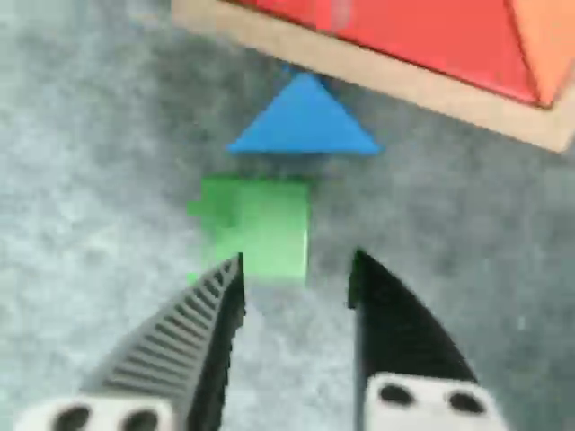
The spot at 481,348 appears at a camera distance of sixteen centimetres.
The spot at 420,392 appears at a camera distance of seven centimetres.
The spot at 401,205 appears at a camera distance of thirteen centimetres.
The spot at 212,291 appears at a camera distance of eleven centimetres.
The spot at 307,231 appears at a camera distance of thirteen centimetres.
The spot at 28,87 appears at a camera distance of thirteen centimetres.
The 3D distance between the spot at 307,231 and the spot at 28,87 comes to ten centimetres.
